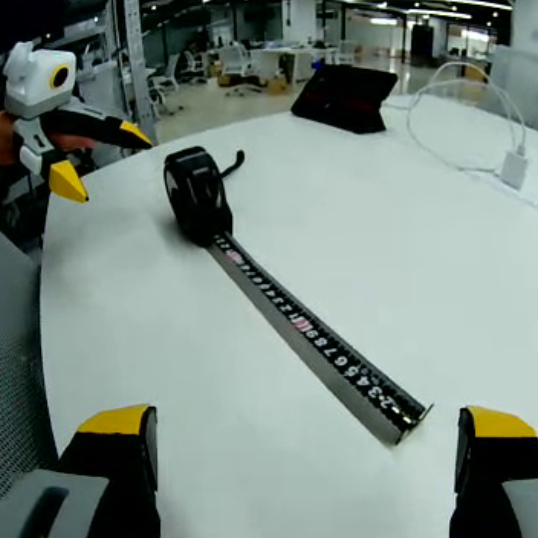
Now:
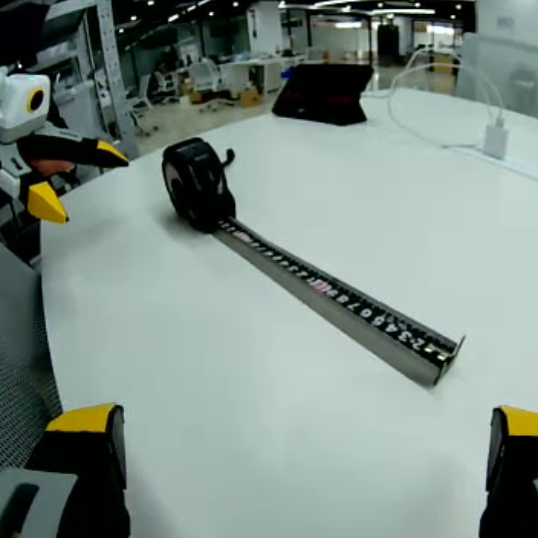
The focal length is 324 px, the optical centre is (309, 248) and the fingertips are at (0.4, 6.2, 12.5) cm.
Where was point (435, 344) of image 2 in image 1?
[402, 406]
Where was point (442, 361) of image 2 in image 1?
[407, 424]
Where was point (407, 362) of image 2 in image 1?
[373, 418]
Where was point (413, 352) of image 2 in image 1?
[379, 411]
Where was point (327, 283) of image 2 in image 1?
[309, 322]
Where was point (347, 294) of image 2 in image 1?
[326, 337]
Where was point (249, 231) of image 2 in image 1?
[242, 251]
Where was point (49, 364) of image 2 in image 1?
[39, 353]
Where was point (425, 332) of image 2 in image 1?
[396, 391]
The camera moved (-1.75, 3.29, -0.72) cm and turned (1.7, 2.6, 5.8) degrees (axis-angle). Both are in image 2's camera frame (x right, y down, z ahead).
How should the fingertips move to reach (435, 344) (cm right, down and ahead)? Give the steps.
In image 1: (402, 406)
Lens distortion: too large to triangulate
Depth by eye ≈ 17.0 cm
Right of the camera ≈ 7.2 cm
Down from the camera ≈ 5.5 cm
Offset = (right, down, depth) − fingertips = (7.2, 5.5, 17.0) − (0.4, 6.2, 12.5) = (6.8, -0.7, 4.5) cm
Would the fingertips close on that exact spot? no
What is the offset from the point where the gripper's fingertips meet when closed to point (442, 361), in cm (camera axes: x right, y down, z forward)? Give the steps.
In image 1: (407, 424)
Lens distortion: too large to triangulate
Depth by eye ≈ 16.0 cm
Right of the camera ≈ 7.3 cm
Down from the camera ≈ 6.2 cm
Offset = (right, down, depth) − fingertips = (7.3, 6.2, 16.0) − (0.4, 6.2, 12.5) = (6.9, 0.0, 3.5) cm
Would the fingertips close on that exact spot? no
